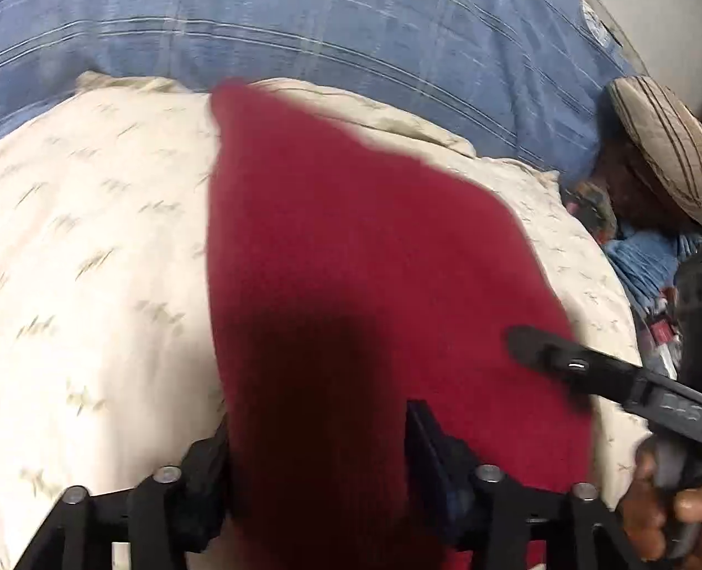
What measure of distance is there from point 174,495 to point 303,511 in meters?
0.040

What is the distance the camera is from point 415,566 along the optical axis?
0.082 m

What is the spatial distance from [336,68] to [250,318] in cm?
34.0

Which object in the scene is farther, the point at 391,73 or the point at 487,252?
the point at 391,73

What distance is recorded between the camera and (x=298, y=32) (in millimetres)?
289

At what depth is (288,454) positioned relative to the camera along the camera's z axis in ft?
0.292

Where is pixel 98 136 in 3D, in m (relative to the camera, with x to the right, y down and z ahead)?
(-0.201, -0.130, 0.204)

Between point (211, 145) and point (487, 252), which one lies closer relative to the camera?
point (487, 252)

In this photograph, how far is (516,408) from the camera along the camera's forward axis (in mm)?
136

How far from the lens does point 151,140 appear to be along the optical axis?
0.719 feet

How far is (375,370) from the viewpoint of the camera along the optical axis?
4.54 inches

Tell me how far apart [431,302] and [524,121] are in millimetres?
465

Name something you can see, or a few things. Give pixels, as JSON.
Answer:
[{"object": "dark red garment", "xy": [351, 286]}, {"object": "blue plaid cover", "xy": [296, 27]}, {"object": "striped beige cap", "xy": [677, 159]}, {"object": "cream leaf-print pillow", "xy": [47, 303]}]

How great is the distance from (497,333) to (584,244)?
0.422 meters

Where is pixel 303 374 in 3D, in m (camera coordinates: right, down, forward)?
(-0.015, 0.028, 0.103)

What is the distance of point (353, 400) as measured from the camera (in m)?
0.106

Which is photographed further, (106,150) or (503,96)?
(503,96)

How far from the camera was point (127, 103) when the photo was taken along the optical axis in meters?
0.238
